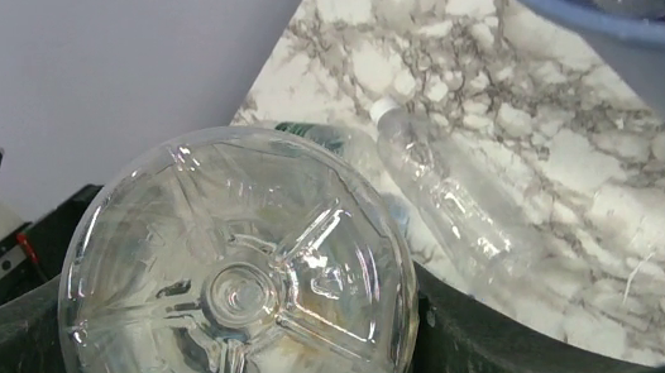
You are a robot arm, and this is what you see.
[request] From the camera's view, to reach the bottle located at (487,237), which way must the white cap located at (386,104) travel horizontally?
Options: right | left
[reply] right
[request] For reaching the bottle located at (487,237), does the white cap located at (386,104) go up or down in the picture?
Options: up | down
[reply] down
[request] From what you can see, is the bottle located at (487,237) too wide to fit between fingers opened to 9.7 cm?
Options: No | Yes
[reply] No
